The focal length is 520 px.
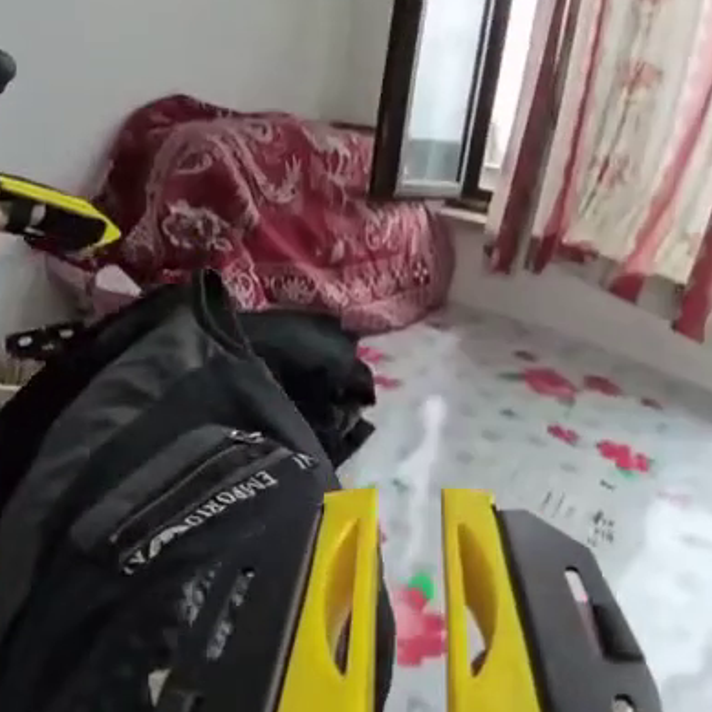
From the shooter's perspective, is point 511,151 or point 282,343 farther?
point 511,151

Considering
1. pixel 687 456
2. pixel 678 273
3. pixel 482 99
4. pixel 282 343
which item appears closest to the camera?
pixel 282 343

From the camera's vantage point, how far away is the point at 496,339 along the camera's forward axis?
1.858 metres

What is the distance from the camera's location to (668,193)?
1535 millimetres

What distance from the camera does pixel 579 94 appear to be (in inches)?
63.63

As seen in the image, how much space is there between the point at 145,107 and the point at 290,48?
2.096ft

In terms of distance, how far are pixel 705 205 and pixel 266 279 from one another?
4.563 feet

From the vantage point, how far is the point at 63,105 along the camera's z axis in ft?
4.193

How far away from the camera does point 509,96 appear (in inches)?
80.86

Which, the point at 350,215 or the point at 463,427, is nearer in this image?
the point at 463,427

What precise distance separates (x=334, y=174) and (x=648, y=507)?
131.7 centimetres

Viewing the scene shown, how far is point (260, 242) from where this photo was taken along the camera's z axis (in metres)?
1.380

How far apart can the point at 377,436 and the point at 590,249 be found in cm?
115.2

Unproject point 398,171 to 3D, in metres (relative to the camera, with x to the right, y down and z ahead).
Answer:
(0.131, -0.620, 1.713)

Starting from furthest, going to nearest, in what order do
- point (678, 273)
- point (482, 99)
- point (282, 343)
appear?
1. point (482, 99)
2. point (678, 273)
3. point (282, 343)

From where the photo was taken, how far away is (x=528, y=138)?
171.8cm

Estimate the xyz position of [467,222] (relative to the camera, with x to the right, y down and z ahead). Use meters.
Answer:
(0.427, -0.538, 2.027)

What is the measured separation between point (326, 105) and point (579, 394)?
151.9 cm

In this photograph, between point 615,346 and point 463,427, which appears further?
point 615,346

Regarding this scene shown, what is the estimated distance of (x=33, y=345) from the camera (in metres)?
1.222

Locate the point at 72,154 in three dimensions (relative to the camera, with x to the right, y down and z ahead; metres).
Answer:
(-0.793, -0.615, 1.349)

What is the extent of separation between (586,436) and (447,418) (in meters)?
0.379

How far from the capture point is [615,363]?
5.785 ft
